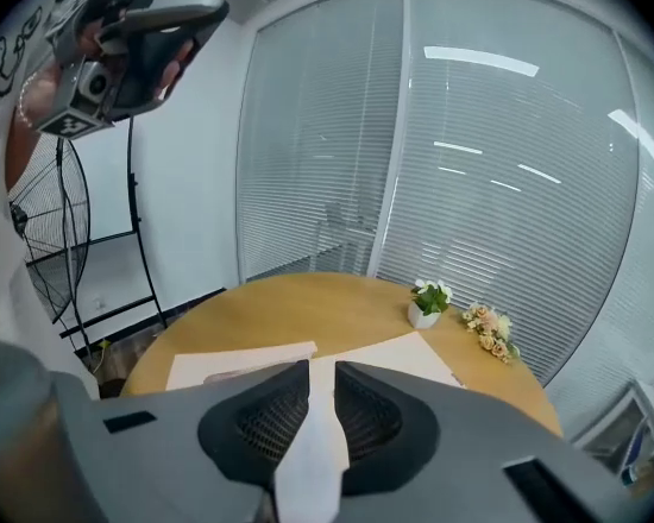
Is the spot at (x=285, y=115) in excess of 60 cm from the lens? yes
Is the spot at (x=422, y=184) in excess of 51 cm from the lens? yes
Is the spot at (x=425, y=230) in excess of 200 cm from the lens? no
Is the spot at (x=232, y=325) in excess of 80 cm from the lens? no
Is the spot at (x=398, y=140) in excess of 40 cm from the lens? yes
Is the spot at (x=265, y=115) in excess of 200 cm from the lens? no
